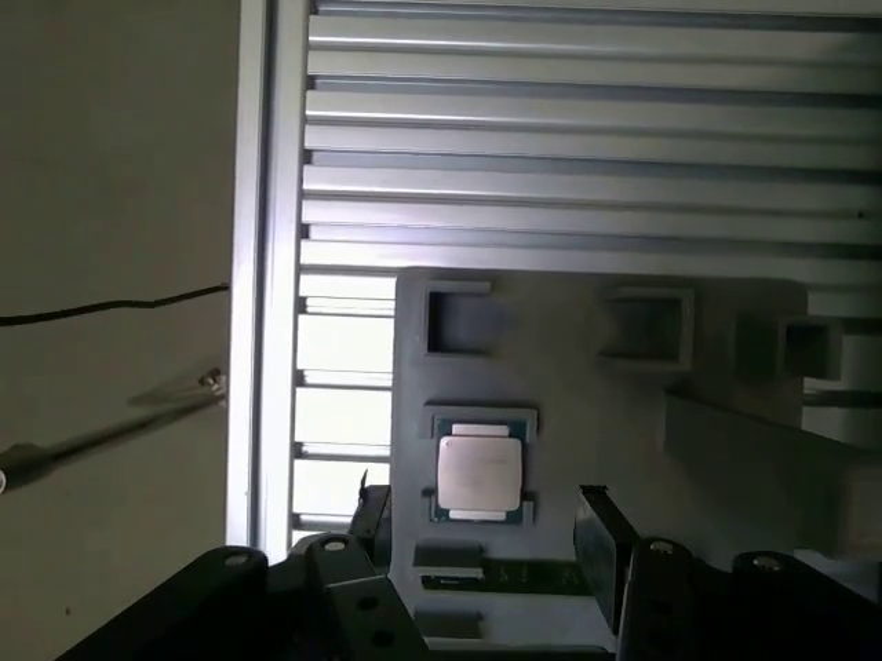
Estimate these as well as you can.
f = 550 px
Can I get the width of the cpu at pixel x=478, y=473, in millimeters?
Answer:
Roughly 42 millimeters.
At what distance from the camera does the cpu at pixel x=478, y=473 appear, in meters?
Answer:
About 0.275 meters from the camera.
